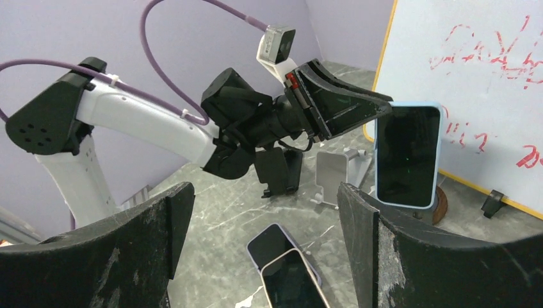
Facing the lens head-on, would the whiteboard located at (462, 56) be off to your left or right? Left
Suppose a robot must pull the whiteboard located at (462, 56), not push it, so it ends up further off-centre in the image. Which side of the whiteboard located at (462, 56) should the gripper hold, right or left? Right
